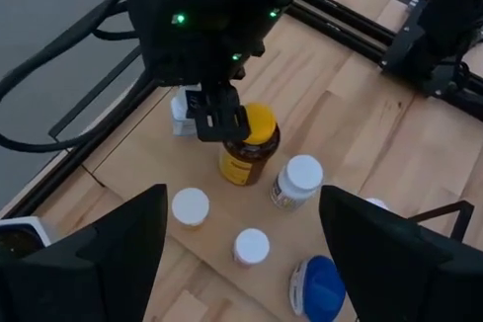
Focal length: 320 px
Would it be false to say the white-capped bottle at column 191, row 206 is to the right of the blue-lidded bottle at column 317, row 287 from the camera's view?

yes

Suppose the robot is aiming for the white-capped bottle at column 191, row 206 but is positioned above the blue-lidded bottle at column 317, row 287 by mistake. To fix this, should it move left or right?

left

